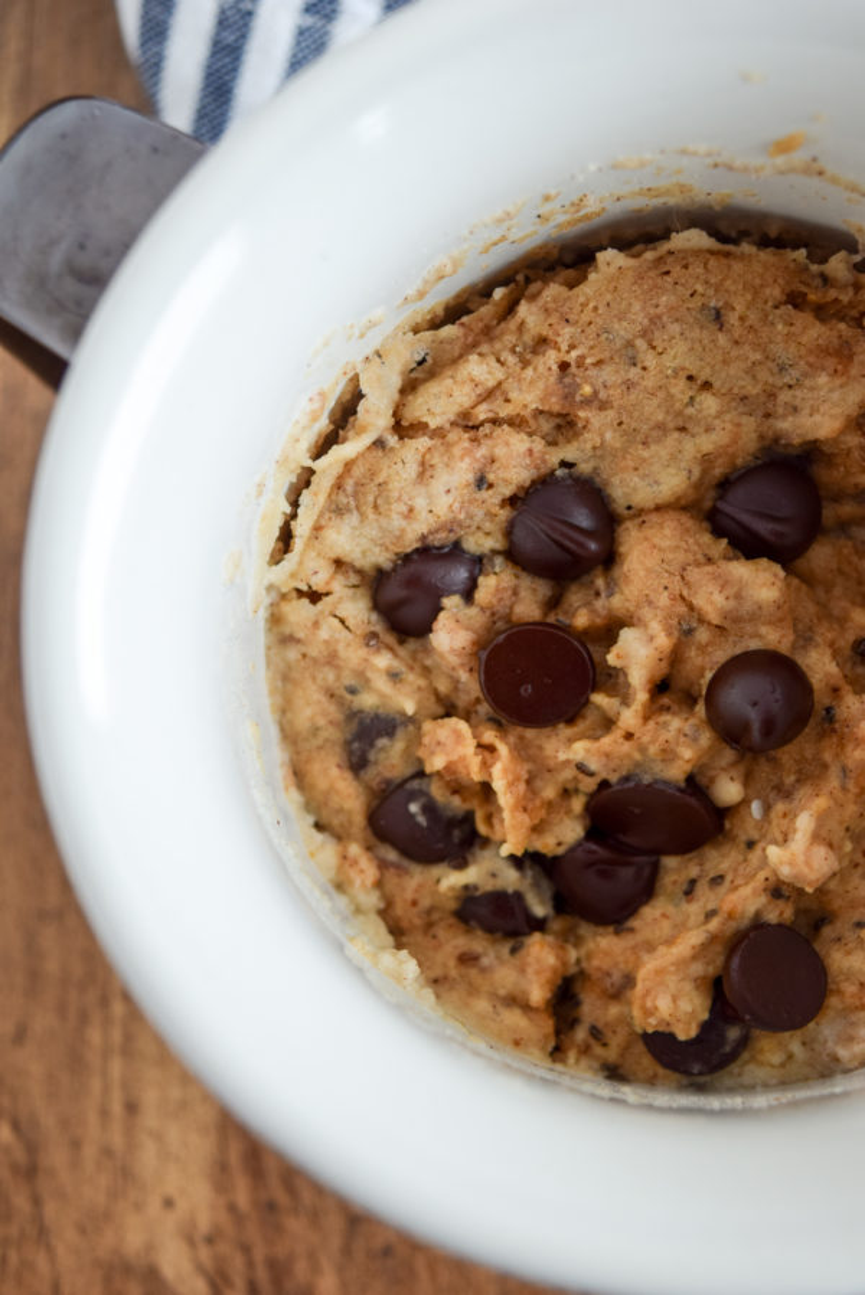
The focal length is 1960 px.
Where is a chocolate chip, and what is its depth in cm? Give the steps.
Pixel: (655, 816)
Edge pixels: (586, 807), (722, 823)
Size in the image = sqrt((722 - 586)^2 + (823 - 807)^2) = 137 px
Actual size: about 1.2 cm
Distance = focal length * actual size / size in the image = 1960 * 1.2 / 137 = 17.2 cm
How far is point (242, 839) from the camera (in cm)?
15.6
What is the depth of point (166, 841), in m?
0.151
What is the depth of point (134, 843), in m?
0.149
